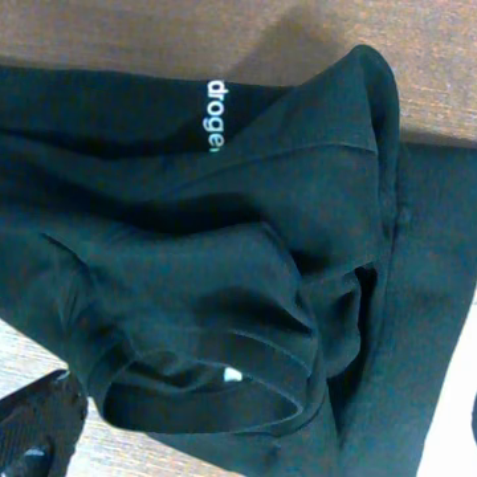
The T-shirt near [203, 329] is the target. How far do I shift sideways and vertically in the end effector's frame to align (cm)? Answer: In the gripper's frame, pointing the fingers straight at the T-shirt near [203, 329] calls for a shift of 3.5 cm left and 5.1 cm down.
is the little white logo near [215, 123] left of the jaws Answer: yes
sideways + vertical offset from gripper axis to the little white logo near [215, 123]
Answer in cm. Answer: It's 3.6 cm left and 2.8 cm up in the gripper's frame.
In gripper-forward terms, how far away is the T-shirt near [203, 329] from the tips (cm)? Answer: About 9.2 cm along the axis.
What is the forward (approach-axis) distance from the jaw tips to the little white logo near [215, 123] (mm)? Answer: Still 177 mm.
